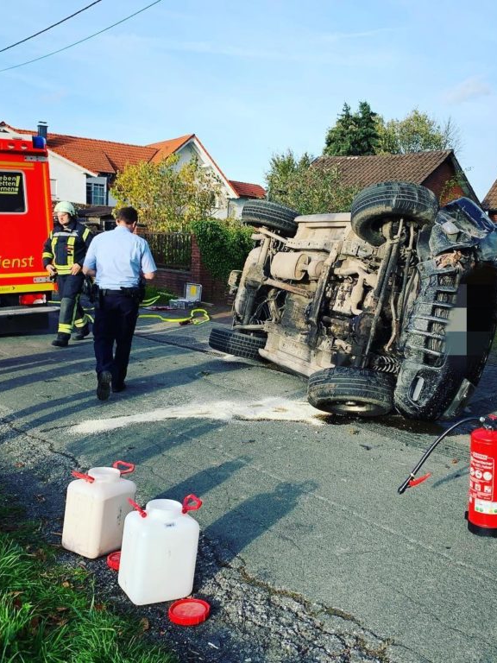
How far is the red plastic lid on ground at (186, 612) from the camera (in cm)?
292.8
